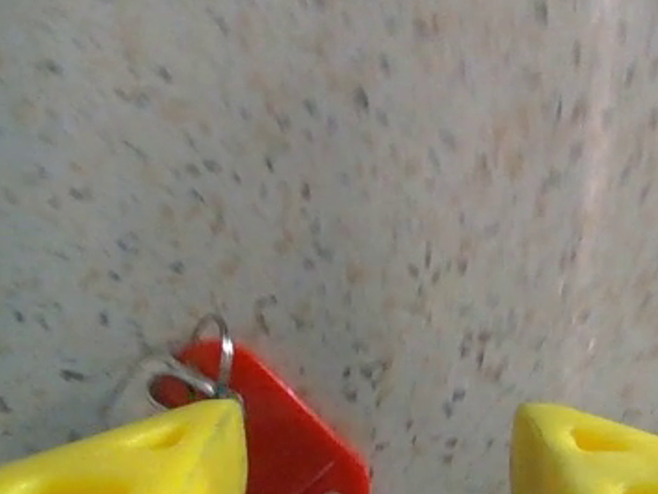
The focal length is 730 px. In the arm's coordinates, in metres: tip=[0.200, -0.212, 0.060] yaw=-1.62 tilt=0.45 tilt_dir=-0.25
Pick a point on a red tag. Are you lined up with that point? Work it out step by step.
Red tag: pixel (307, 478)
Going straight down, the gripper lands at: (355, 339)
Error right in the image ≈ -0.010 m
Error up in the image ≈ -0.028 m
Image right, in the arm's axes = (cos(yaw), sin(yaw)) = (cos(-1.62), sin(-1.62)) = (-0.049, -0.999)
Image up, in the arm's axes = (-sin(yaw), cos(yaw)) = (0.999, -0.049)
Move = error right * image right + error up * image up = -0.010 * (-0.049, -0.999) + (-0.028) * (0.999, -0.049) = (-0.027, 0.011) m
Target = tip + move = (0.200, -0.212) + (-0.027, 0.011) = (0.173, -0.201) m
Distance to move = sqrt((-0.027)^2 + 0.011^2) = 0.029 m
Lined up (within 0.02 m)? 0.029 >= 0.02, so no
